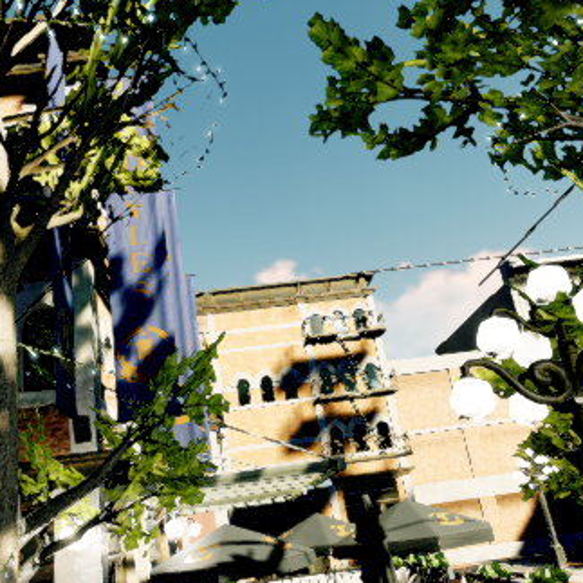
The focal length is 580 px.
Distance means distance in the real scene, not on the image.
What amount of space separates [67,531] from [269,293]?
2021cm

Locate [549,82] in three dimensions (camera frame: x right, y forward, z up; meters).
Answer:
(1.66, 4.03, 1.33)

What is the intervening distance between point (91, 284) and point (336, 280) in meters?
19.2

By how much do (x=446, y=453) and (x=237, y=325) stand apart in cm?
1101

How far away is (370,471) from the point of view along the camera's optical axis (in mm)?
22814

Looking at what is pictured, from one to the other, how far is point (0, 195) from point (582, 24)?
13.5 ft

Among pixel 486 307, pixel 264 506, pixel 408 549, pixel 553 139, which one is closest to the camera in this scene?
pixel 553 139

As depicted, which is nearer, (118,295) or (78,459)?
(78,459)

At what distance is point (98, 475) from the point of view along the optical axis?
13.5 feet

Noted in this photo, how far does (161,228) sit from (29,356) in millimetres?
2376

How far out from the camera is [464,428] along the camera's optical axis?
26.2 meters

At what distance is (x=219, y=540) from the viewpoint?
8.63 m

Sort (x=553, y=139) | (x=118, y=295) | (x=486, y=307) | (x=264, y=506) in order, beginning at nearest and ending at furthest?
(x=553, y=139), (x=118, y=295), (x=264, y=506), (x=486, y=307)

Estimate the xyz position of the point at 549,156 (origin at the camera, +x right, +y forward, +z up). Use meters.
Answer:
(2.78, 6.64, 1.42)

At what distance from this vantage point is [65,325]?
20.7ft

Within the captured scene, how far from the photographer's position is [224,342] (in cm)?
2449

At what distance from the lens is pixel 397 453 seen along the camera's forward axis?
2180 cm

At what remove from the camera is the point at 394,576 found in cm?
701

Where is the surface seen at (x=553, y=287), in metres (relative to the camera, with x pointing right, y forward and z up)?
(1.51, 3.49, 0.00)

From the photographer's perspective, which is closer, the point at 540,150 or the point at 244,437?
the point at 540,150

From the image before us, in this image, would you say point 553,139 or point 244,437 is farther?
point 244,437

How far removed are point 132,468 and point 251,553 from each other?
4.43 m

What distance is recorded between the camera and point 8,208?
4265 millimetres
